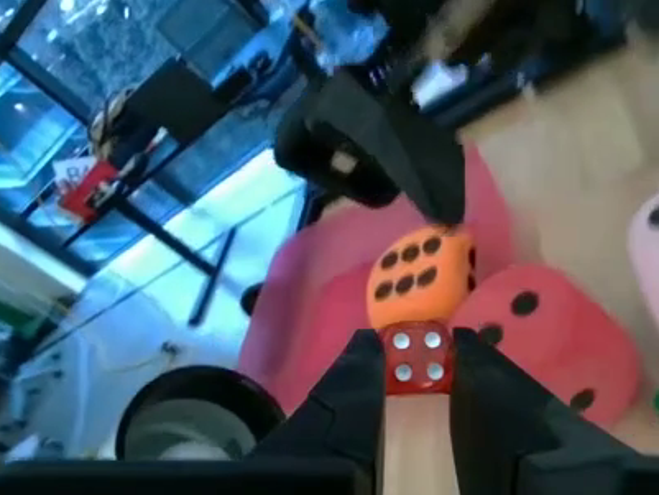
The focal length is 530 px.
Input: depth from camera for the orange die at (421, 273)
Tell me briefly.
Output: The camera is 41.4cm from the orange die at (421, 273).
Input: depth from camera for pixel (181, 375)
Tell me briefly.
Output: The camera is 37.2cm from pixel (181, 375).
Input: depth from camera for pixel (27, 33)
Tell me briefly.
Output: The camera is 310.8cm from pixel (27, 33).
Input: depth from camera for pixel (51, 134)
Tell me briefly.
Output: The camera is 346.2cm from pixel (51, 134).
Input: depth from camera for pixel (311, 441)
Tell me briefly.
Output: The camera is 6.2cm from pixel (311, 441).
